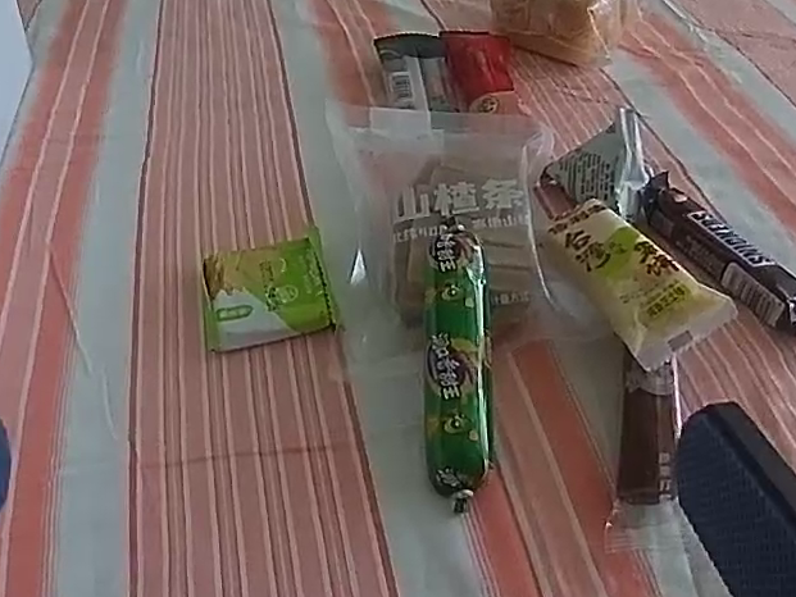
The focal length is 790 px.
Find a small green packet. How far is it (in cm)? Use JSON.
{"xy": [271, 291], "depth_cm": 31.9}
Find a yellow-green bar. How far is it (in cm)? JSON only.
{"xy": [636, 282], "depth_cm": 27.5}
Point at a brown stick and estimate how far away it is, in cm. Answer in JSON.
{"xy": [649, 436], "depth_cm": 24.1}
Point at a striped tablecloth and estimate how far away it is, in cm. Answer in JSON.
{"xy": [200, 583], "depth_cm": 22.4}
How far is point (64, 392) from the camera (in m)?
0.290
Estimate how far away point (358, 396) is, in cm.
28.3
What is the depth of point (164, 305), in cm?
32.7
